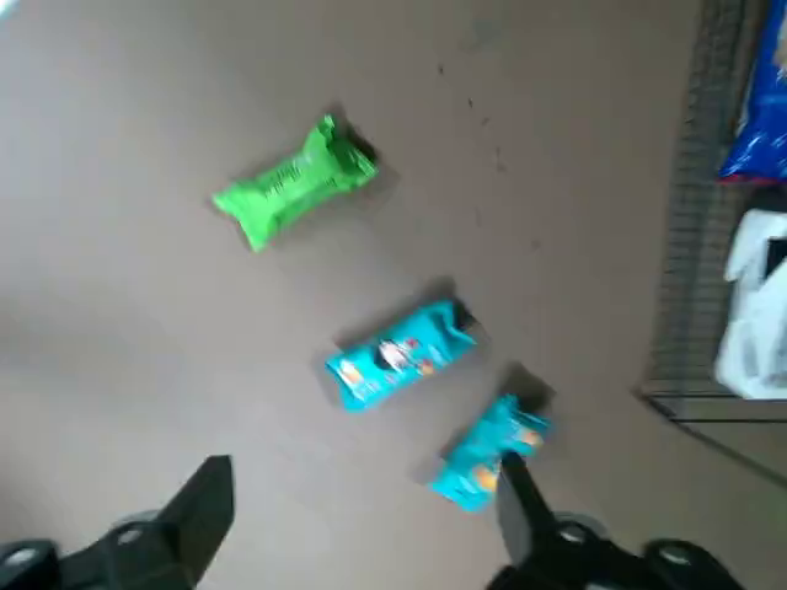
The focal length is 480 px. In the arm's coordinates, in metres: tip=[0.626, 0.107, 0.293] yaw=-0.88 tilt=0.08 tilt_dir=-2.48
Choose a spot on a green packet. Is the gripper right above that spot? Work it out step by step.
Green packet: pixel (332, 166)
Spot straight below the gripper: (387, 295)
Error right in the picture: about -0.041 m
Error up in the picture: about 0.113 m
Picture right, in the arm's axes = (cos(yaw), sin(yaw)) = (cos(-0.88), sin(-0.88)) = (0.637, -0.771)
Picture up, in the arm's axes = (-sin(yaw), cos(yaw)) = (0.771, 0.637)
Move = error right * picture right + error up * picture up = -0.041 * (0.637, -0.771) + 0.113 * (0.771, 0.637) = (0.061, 0.104) m
Goal = tip + move = (0.626, 0.107) + (0.061, 0.104) = (0.687, 0.211) m
Length of the move = sqrt(0.061^2 + 0.104^2) = 0.121 m
Lined up (within 0.02 m)? 0.121 >= 0.02, so no
